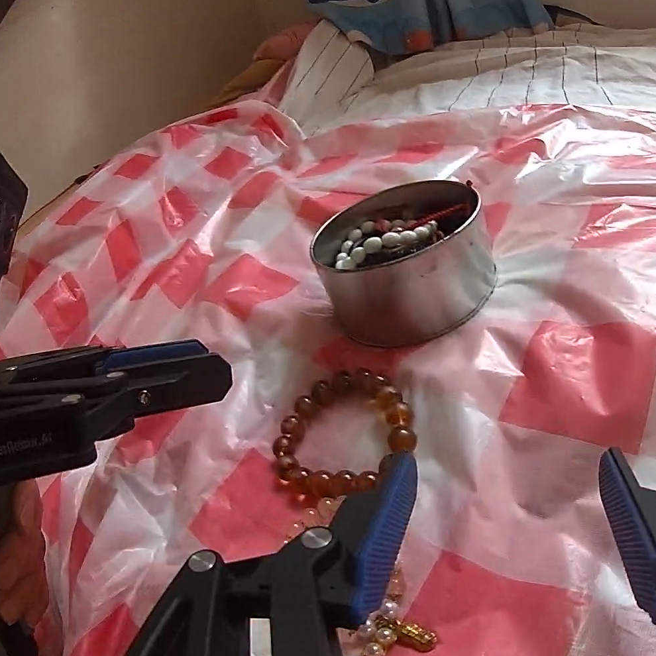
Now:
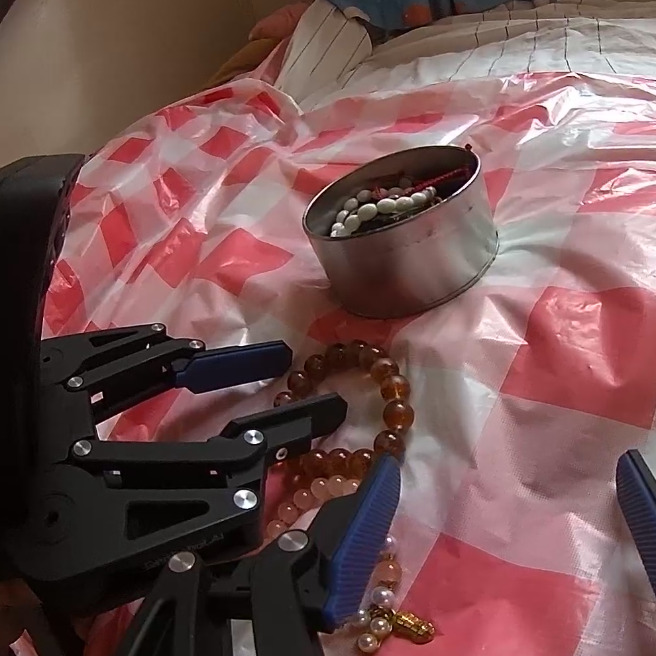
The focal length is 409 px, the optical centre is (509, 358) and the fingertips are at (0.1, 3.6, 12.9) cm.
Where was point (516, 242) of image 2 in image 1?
[513, 276]
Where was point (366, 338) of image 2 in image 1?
[371, 367]
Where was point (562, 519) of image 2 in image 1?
[556, 537]
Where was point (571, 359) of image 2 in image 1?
[565, 390]
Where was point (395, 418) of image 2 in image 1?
[399, 443]
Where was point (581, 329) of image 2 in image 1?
[574, 362]
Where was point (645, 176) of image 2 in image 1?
[638, 212]
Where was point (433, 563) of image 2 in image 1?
[435, 578]
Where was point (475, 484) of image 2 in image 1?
[475, 505]
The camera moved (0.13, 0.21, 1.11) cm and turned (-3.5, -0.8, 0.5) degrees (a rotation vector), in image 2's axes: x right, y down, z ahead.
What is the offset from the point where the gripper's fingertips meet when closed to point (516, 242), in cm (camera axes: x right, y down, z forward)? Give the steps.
Match in image 1: (513, 276)
Lens distortion: small
With the camera's turn undone = (513, 276) rotated by (3.5, 0.8, -0.5) degrees = (518, 250)
Disparity in y = 250 - 242 = 8 px, too small to triangulate
Estimated depth ≈ 20.4 cm
Right of the camera ≈ 0.4 cm
Down from the camera ≈ -6.0 cm
Offset = (right, down, depth) - fingertips = (0.4, -6.0, 20.4) - (0.1, 3.6, 12.9) = (0.3, -9.6, 7.5) cm
Would the fingertips close on that exact spot? no
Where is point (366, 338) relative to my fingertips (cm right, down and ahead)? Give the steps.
Match in image 1: (371, 367)
Lens distortion: small
With the camera's turn undone = (371, 367) rotated by (3.5, 0.8, -0.5) degrees = (377, 343)
Disparity in x = 377 - 366 = 11 px
Pixels from centre = 377 - 509 = -132 px
Depth = (focal length · move right - pixels from centre · move ahead) / disparity = (409 · 0.13 - (-132) · 1.11) / 11 = (53.17 - (-146.52)) / 11 = 199.69 / 11 = 18.2 cm
Right of the camera ≈ -6.6 cm
Down from the camera ≈ -0.9 cm
Offset = (right, down, depth) - fingertips = (-6.6, -0.9, 18.2) - (0.1, 3.6, 12.9) = (-6.7, -4.5, 5.3) cm
Would the fingertips close on that exact spot? no
